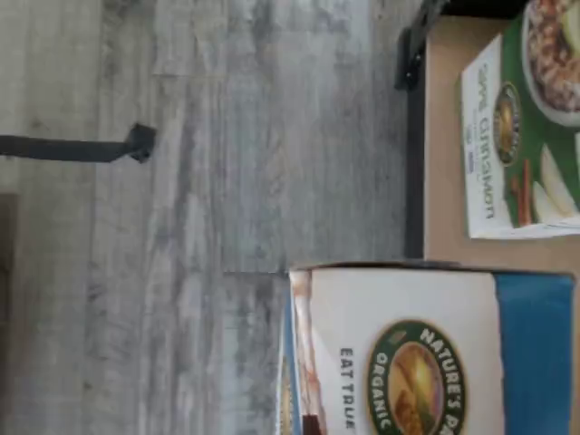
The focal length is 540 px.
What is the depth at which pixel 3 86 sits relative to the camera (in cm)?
49.7

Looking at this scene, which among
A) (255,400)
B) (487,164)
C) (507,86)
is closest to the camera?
(507,86)

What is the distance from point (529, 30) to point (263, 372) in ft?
1.078

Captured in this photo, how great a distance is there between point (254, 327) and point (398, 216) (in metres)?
0.162

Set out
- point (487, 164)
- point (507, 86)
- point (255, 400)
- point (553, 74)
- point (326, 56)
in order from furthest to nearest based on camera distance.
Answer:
1. point (326, 56)
2. point (255, 400)
3. point (487, 164)
4. point (507, 86)
5. point (553, 74)

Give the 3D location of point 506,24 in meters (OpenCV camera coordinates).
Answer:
(0.161, -0.156, 0.425)

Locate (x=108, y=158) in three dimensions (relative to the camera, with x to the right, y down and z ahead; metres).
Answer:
(-0.169, -0.062, 0.491)

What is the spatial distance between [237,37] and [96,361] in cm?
31.4

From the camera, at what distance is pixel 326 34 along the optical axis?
507 mm

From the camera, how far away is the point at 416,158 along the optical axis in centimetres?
44.8

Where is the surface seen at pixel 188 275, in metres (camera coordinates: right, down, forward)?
(-0.096, 0.043, 0.479)

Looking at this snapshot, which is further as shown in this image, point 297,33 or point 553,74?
point 297,33

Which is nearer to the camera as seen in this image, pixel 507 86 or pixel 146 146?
pixel 507 86

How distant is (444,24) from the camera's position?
1.392 ft

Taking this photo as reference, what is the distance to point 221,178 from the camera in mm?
490

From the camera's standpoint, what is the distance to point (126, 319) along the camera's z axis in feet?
1.558

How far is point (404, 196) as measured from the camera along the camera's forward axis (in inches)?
19.34

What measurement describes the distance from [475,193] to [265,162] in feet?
0.628

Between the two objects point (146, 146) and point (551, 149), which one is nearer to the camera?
point (551, 149)

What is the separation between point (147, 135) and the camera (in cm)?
49.3

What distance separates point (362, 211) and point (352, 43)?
0.156 m

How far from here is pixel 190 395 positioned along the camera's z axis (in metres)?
0.468

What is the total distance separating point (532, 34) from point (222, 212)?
11.23 inches
